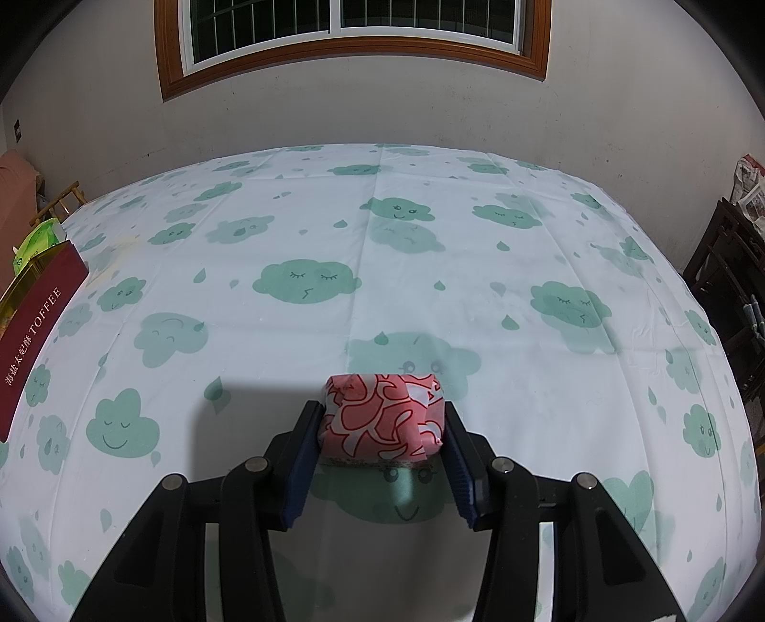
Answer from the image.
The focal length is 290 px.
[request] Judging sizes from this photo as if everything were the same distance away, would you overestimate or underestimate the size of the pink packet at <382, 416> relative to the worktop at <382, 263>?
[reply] Overestimate.
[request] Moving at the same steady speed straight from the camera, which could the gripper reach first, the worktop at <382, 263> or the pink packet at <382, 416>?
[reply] The pink packet.
